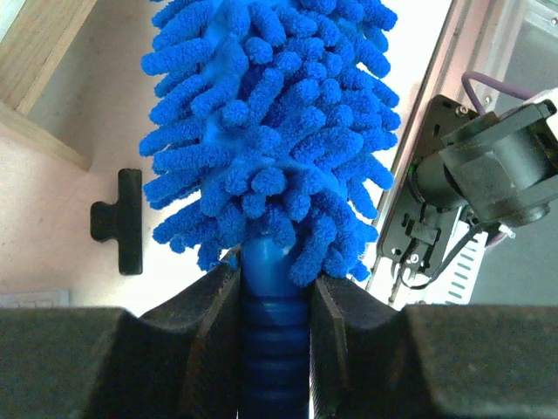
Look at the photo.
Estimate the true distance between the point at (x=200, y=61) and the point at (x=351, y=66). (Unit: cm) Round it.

5 cm

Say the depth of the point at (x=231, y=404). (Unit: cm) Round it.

9 cm

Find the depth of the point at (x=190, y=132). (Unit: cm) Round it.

11 cm

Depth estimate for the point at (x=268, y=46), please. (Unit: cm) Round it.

11 cm

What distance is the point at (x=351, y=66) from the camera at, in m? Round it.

0.12 m

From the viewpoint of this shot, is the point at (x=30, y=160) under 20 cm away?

no

